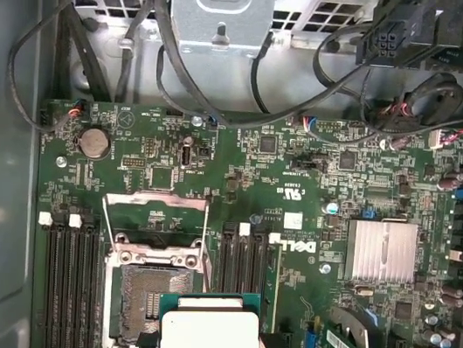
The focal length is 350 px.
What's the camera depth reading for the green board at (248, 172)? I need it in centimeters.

25.2 cm.

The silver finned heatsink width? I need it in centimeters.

4.7 cm.

